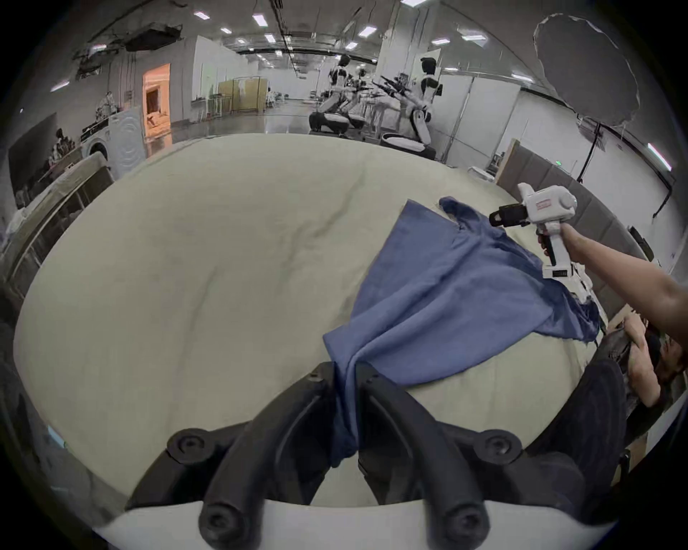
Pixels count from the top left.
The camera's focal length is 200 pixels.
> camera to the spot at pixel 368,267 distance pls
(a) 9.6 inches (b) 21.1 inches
a
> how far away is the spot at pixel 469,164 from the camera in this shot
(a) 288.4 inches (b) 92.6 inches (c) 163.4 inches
b
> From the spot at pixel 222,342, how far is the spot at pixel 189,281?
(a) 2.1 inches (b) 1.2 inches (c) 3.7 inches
c
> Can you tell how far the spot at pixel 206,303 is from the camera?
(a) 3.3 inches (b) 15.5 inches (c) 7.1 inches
c
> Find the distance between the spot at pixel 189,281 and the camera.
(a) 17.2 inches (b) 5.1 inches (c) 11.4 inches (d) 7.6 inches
d
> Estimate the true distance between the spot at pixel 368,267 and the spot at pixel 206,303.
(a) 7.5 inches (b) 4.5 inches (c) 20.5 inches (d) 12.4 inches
a
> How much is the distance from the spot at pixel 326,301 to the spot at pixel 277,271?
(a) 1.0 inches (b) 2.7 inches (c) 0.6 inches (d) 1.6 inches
b
